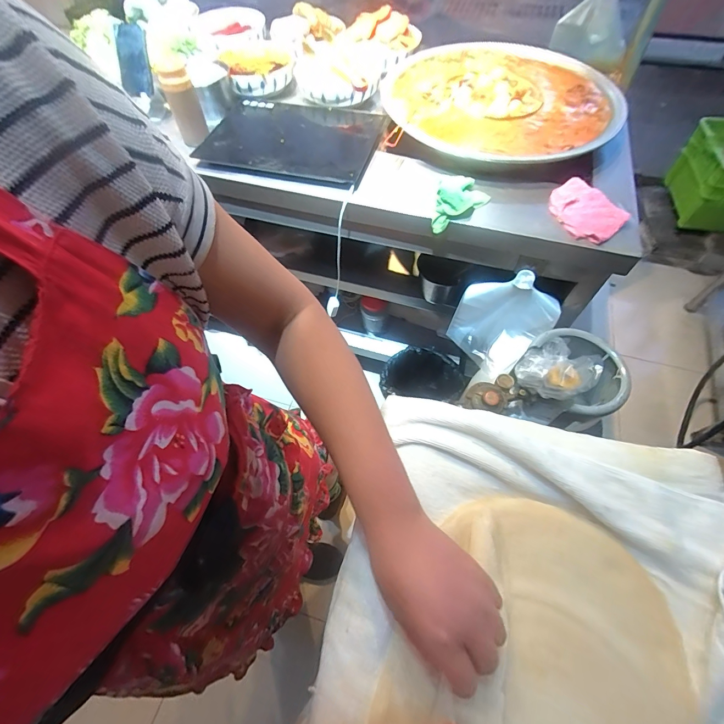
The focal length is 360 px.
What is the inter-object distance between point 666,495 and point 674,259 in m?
1.937

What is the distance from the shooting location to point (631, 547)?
1.132 ft

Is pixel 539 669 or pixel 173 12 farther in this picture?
pixel 173 12

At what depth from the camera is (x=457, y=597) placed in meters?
0.260

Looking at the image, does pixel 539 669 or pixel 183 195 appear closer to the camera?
pixel 183 195

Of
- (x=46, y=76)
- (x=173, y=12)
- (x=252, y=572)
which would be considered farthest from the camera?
(x=173, y=12)

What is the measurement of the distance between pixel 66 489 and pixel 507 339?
2.857 feet

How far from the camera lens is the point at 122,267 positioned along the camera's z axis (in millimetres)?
202

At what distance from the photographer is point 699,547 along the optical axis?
332 millimetres

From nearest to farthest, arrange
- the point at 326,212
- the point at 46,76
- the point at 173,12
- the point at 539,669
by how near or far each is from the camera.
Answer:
1. the point at 46,76
2. the point at 539,669
3. the point at 326,212
4. the point at 173,12

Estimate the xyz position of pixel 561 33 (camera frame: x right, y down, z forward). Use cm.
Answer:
(57.6, -94.7, 104.0)

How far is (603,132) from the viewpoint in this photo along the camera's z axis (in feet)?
2.646

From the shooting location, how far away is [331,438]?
0.311m

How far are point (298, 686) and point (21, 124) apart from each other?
1280 millimetres

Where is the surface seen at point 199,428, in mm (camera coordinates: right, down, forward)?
(-108, 44, 238)

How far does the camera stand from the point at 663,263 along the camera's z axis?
68.73 inches

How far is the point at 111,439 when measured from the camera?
0.188 m

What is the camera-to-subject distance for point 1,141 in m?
0.156

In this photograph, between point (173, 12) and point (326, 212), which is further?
point (173, 12)

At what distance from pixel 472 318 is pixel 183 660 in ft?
2.778

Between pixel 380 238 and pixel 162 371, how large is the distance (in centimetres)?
70.0

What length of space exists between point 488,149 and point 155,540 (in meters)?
0.941

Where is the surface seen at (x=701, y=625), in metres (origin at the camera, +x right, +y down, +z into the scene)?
(0.300, 0.233, 0.318)
